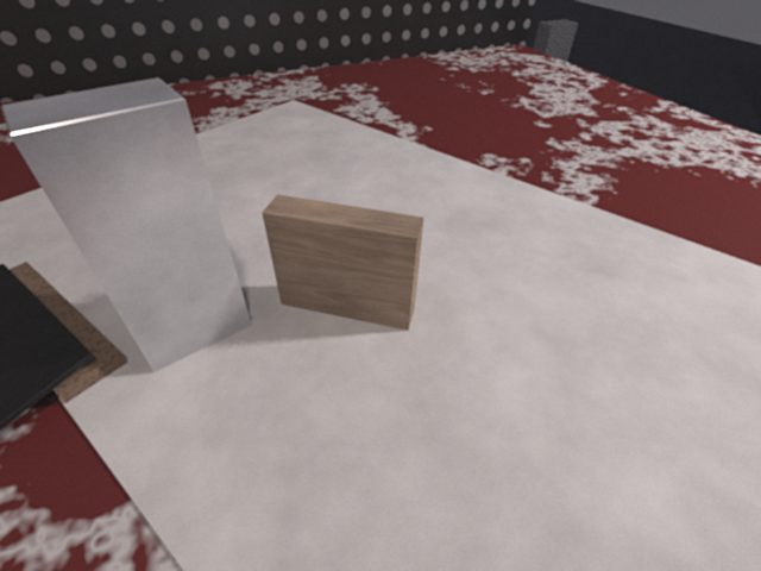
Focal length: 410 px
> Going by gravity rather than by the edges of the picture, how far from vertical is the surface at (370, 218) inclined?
90 deg
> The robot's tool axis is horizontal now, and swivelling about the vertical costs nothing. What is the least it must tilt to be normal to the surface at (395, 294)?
0 deg
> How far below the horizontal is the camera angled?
43 deg
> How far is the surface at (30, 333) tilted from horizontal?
9 deg
